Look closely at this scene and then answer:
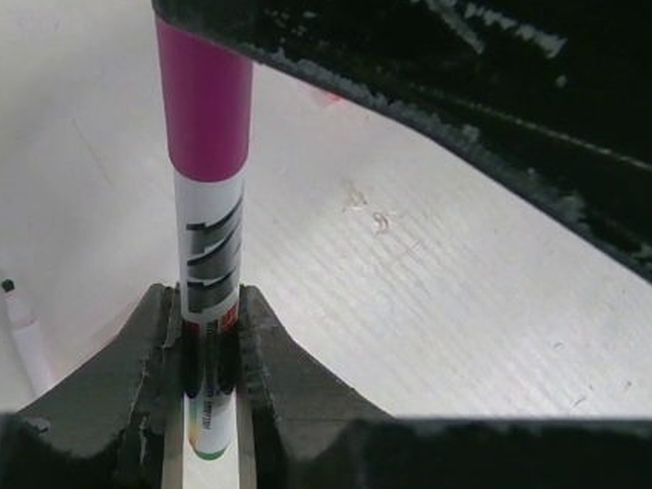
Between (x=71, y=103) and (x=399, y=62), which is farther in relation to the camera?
(x=71, y=103)

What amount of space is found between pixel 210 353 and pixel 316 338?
12.1cm

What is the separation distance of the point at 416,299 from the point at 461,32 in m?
0.20

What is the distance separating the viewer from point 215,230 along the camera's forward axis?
0.322 ft

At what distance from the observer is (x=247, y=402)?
0.08m

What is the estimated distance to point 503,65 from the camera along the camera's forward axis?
0.06 meters

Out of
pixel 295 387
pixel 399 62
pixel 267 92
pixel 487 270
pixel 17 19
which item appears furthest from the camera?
pixel 487 270

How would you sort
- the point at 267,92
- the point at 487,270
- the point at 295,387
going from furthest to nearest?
the point at 487,270 → the point at 267,92 → the point at 295,387

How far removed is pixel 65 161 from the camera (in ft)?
0.67

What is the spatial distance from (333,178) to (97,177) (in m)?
0.08

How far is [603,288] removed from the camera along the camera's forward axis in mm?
271

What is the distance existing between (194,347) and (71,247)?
4.25 inches

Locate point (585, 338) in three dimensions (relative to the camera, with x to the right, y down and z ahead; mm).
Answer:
(97, 35, 272)

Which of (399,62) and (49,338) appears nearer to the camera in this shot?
(399,62)

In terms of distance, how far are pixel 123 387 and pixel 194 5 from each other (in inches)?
1.89

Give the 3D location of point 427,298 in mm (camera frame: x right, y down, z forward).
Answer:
(35, 19, 249)

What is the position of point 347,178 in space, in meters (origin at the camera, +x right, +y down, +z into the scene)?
(0.007, -0.023, 0.233)

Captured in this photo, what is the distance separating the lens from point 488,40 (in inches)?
2.18

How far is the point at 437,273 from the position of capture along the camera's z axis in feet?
0.82

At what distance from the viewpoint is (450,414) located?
260mm

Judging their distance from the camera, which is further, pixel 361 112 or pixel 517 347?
pixel 517 347

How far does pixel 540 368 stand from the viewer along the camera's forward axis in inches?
10.57

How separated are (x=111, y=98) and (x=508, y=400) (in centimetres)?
18.3
